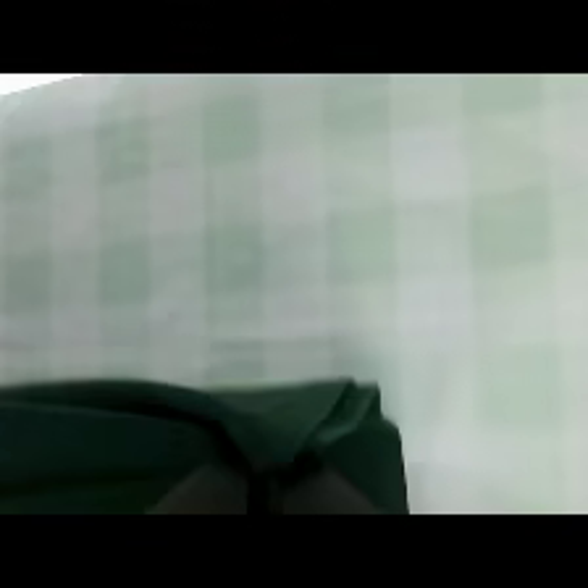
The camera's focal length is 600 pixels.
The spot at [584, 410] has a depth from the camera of 30.3 centimeters.
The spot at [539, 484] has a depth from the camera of 30.8 centimeters.
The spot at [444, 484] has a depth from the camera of 32.5 centimeters.
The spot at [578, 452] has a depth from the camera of 30.3 centimeters.
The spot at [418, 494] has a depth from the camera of 32.9 centimeters.
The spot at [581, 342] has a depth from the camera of 30.5 centimeters.
